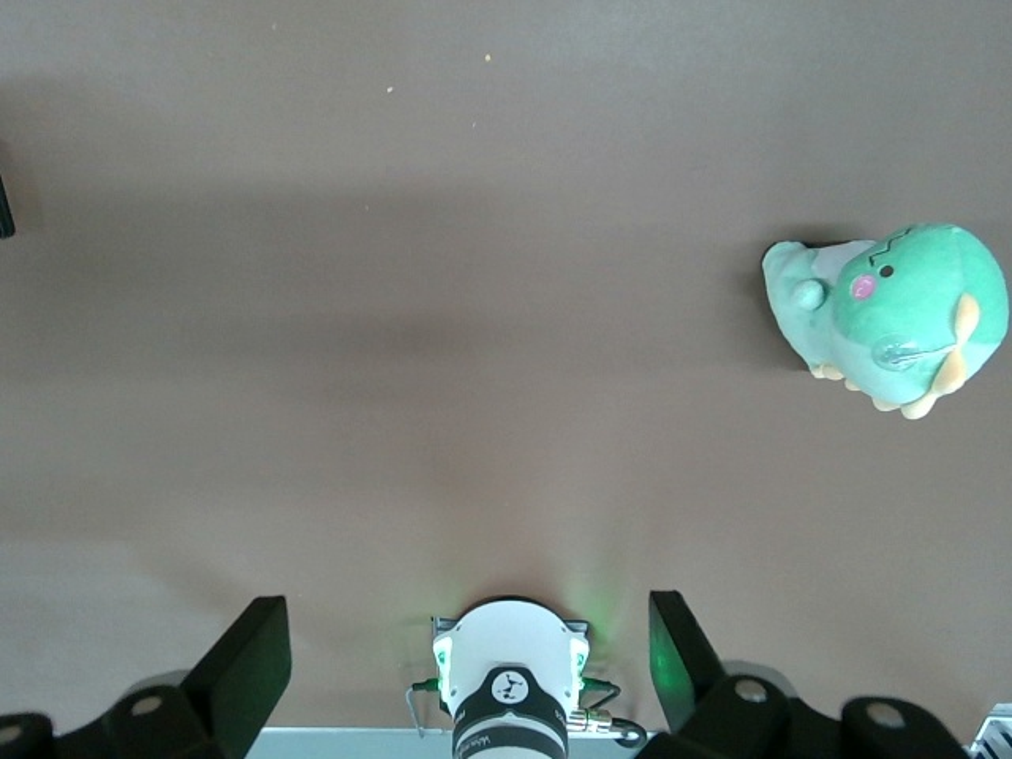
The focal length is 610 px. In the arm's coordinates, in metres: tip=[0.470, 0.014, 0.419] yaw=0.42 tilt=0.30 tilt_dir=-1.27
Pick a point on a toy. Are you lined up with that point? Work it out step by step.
Toy: at (902, 317)
Spot straight below the gripper: (510, 257)
Offset right in the picture: about 0.260 m
Offset up in the picture: about -0.002 m
Picture right, in the arm's axes = (cos(yaw), sin(yaw)) = (cos(0.42), sin(0.42)) = (0.913, 0.408)
Picture up, in the arm's axes = (-sin(yaw), cos(yaw)) = (-0.408, 0.913)
Move = offset right * picture right + offset up * picture up = 0.260 * (0.913, 0.408) + (-0.002) * (-0.408, 0.913) = (0.238, 0.104) m
Target = tip + move = (0.470, 0.014) + (0.238, 0.104) = (0.708, 0.118) m
Distance to move = sqrt(0.238^2 + 0.104^2) = 0.260 m
Lined up (within 0.02 m)? 0.260 >= 0.02, so no
